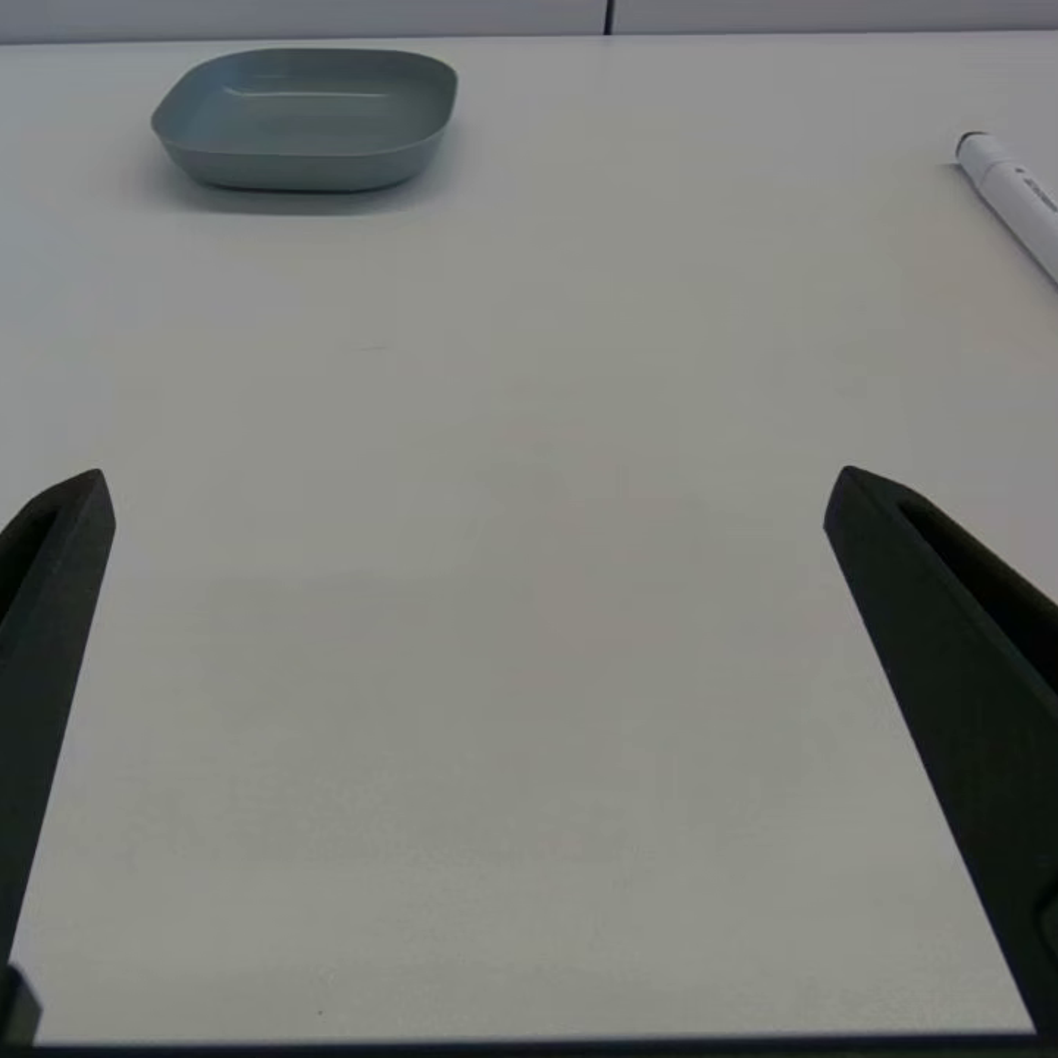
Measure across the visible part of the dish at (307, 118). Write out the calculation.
True span ≈ 13.6 cm
Edges: (152, 120), (450, 120)
Span in the image = 450 - 152 = 298 px
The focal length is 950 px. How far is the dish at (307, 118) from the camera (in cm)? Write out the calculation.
Distance from the camera = focal length · true span / span in the image = 950 · 13.6 / 298 = 43.4 cm
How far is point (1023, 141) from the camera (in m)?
0.447
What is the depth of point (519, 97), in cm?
50.9
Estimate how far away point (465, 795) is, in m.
0.201
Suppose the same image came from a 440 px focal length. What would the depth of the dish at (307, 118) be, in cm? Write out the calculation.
Distance from the camera = focal length · true span / span in the image = 440 · 13.6 / 298 = 20.1 cm
